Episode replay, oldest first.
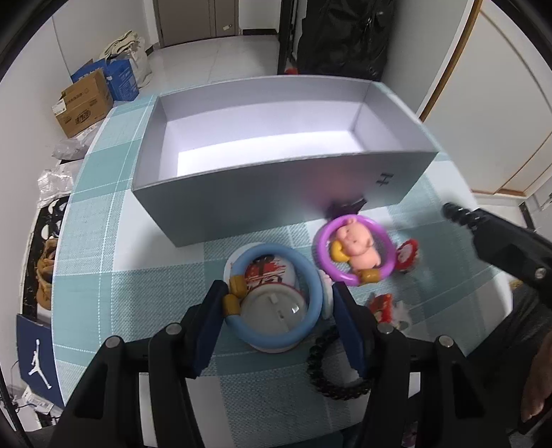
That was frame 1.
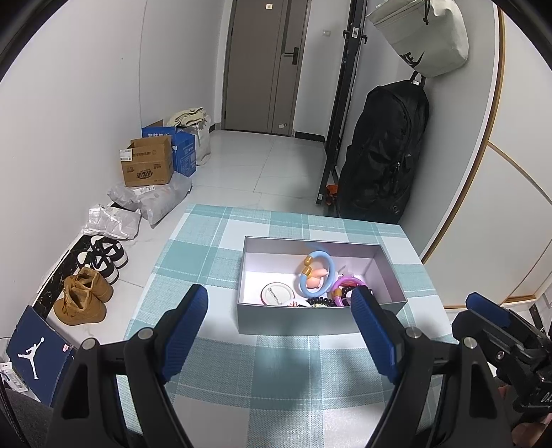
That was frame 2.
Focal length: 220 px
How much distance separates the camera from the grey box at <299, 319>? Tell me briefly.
About 199 millimetres from the camera.
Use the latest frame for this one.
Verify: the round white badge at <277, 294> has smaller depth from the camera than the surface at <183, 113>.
Yes.
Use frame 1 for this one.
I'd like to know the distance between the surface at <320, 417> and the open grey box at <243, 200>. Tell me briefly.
Around 134 millimetres.
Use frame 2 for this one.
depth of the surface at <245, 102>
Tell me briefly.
It's 2230 millimetres away.
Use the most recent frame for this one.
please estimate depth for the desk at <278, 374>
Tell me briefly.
Around 185 millimetres.
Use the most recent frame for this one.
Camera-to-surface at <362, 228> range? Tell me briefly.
It's about 409 millimetres away.
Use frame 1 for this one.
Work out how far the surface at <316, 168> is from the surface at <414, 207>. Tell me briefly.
It's about 120 millimetres.
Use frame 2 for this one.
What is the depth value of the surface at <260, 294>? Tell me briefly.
It's roughly 265 millimetres from the lens.
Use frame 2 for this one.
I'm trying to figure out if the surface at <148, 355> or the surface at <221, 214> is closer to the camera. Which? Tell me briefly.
The surface at <148, 355> is the nearer one.
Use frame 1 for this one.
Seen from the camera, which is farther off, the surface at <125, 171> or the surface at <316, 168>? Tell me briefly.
The surface at <125, 171> is the more distant one.
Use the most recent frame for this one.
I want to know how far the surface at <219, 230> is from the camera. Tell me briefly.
About 359 millimetres.
